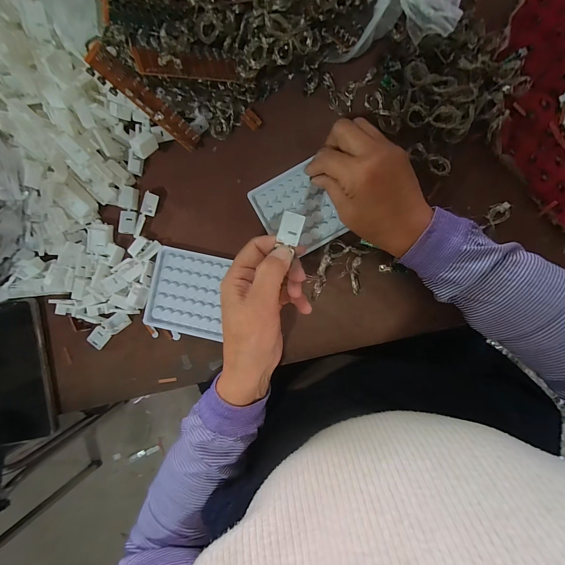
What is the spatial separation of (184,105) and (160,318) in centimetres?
24.7

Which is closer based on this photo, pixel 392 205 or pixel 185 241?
pixel 392 205

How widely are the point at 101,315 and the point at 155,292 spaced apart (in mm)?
69

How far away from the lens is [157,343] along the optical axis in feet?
1.08

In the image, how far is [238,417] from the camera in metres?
0.25

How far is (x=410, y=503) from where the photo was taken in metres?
0.19

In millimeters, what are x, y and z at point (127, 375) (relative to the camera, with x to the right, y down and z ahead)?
(-188, 113, 332)

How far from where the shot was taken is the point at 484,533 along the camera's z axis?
6.47 inches

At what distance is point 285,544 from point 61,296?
33.8cm

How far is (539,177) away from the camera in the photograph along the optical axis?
0.992 ft

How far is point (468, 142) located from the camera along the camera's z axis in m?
0.30

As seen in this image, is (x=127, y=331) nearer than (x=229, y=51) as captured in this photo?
No

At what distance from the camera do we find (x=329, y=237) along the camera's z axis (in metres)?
0.31

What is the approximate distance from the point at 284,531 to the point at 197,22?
42.5 centimetres

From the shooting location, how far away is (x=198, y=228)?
1.075 ft

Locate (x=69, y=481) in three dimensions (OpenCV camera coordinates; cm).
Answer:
(-78.7, 73.3, 101.4)

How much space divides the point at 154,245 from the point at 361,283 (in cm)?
25.0

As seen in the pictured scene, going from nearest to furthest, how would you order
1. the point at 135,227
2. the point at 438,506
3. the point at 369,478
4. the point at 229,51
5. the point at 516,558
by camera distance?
the point at 516,558
the point at 438,506
the point at 369,478
the point at 229,51
the point at 135,227

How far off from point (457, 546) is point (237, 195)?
1.134 feet

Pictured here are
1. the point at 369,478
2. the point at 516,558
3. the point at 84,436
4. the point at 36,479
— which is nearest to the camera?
the point at 516,558

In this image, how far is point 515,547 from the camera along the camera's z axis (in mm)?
155

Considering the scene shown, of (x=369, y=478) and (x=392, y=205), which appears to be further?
(x=392, y=205)

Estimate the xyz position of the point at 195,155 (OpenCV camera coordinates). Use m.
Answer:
(-0.106, -0.154, 0.334)
